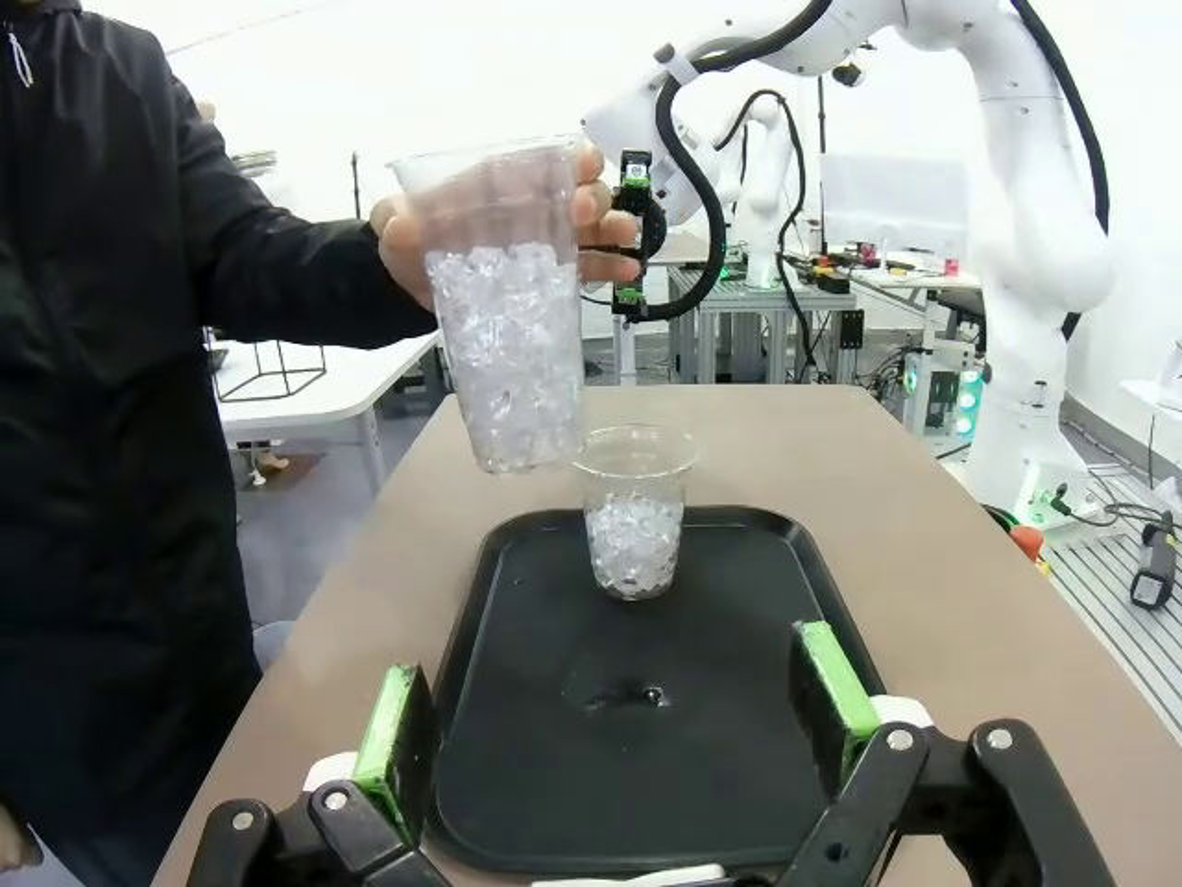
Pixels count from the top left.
**Question:** How wide should I open the fingers to get around the short cup? [inches]
**Answer:** 2.6 inches

**Question:** Estimate how far from the lens the short cup is. [inches]
**Answer:** 17.0 inches

**Question:** How far away from the viewer does the tray sit? [inches]
**Answer:** 13.6 inches

